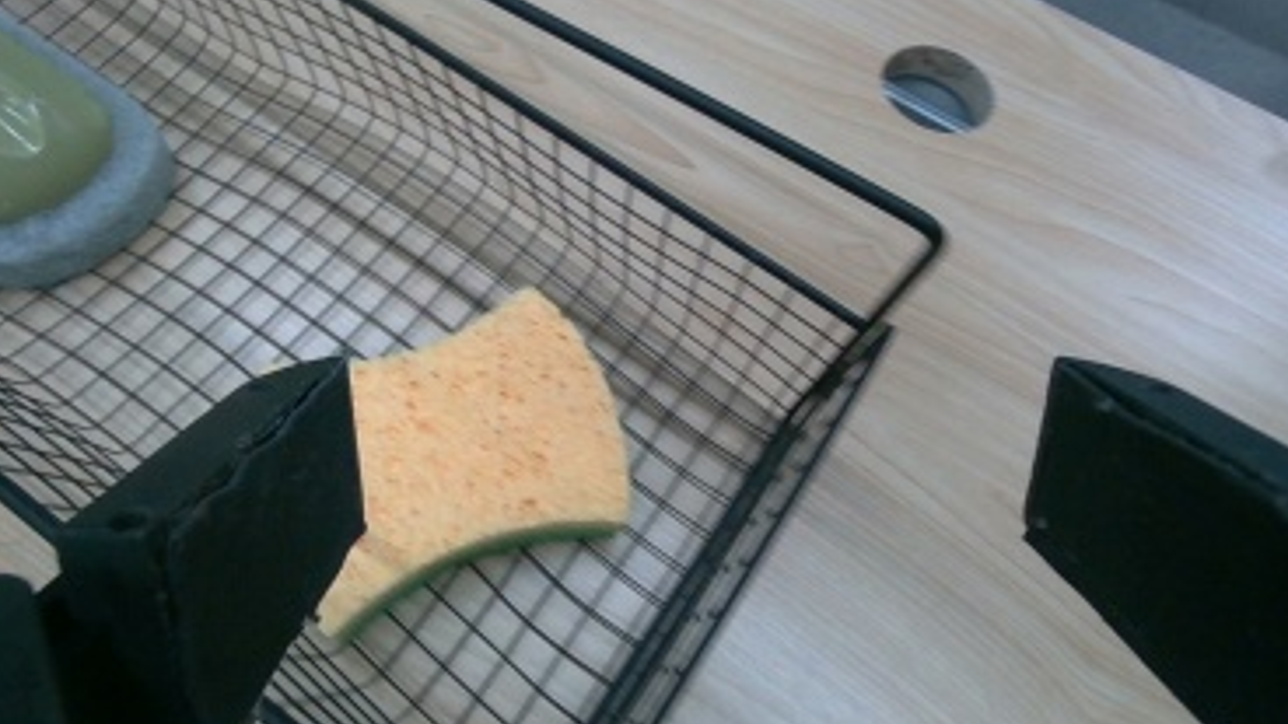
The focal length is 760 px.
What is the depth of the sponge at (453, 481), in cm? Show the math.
True size ≈ 6.1 cm
Endpoints: (403, 354), (482, 552)
Size in pixels = sqrt((482 - 403)^2 + (552 - 354)^2) = 213 px
Distance from the camera = focal length * true size / size in pixels = 760 * 6.1 / 213 = 21.8 cm
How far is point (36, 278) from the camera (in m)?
0.244
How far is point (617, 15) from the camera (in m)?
0.327
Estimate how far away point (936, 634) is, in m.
0.228
